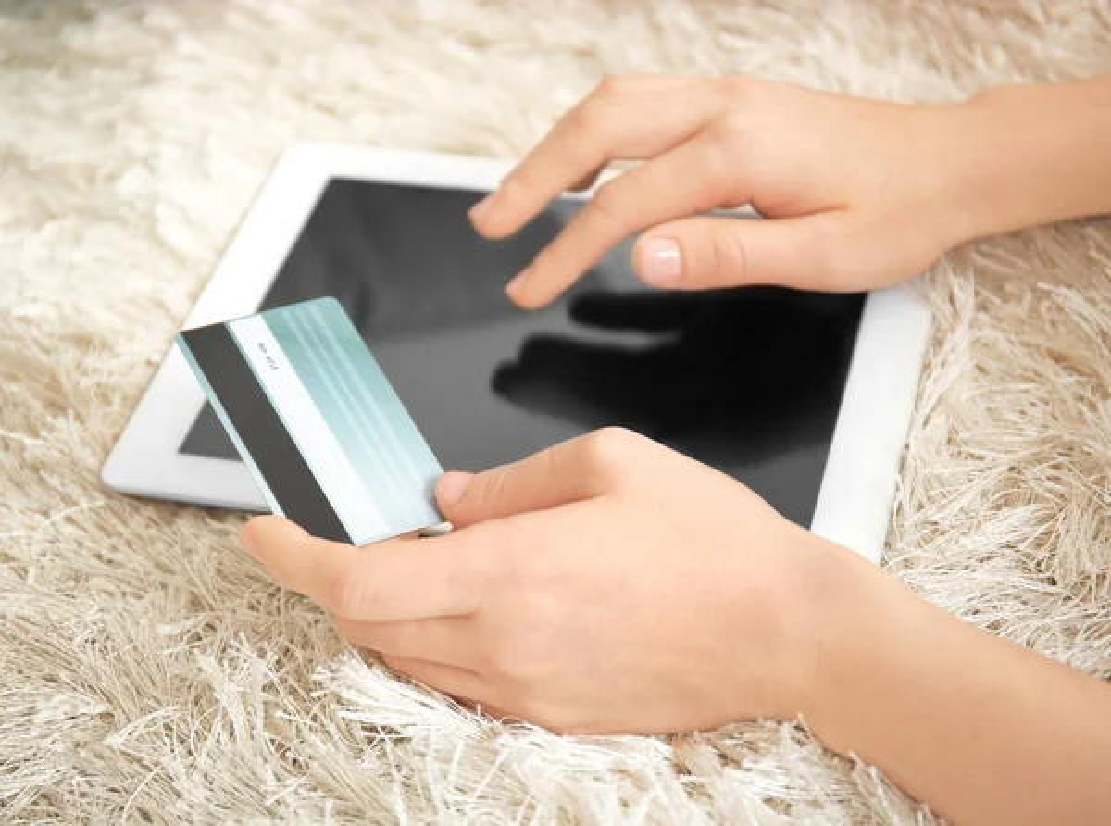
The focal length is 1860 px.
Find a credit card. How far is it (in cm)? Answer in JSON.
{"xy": [317, 421], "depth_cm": 50.4}
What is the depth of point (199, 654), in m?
0.496
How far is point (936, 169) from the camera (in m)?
0.558
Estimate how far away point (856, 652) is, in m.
0.462
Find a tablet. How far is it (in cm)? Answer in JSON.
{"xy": [547, 362], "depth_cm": 55.7}
